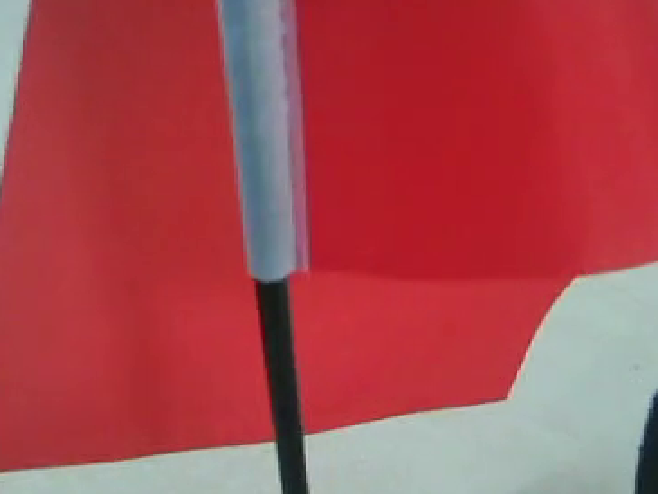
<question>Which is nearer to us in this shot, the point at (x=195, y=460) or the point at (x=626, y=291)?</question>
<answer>point at (x=195, y=460)</answer>
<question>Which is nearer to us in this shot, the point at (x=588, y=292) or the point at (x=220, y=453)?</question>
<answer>point at (x=220, y=453)</answer>
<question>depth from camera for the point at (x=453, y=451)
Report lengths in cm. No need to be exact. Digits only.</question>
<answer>27</answer>
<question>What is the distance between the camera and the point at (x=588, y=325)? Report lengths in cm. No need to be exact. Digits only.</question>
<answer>30</answer>
